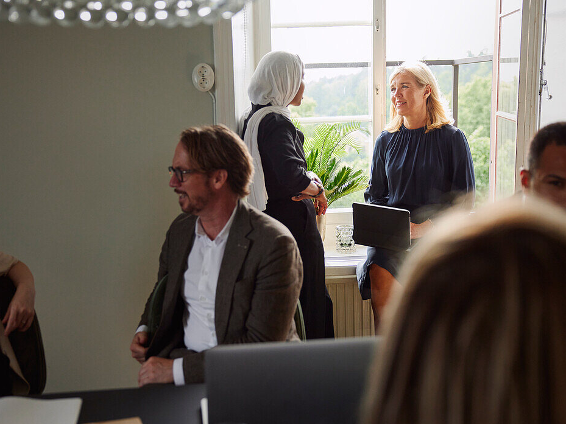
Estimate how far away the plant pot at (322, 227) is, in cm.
323.4
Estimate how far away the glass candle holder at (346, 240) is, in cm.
336.5
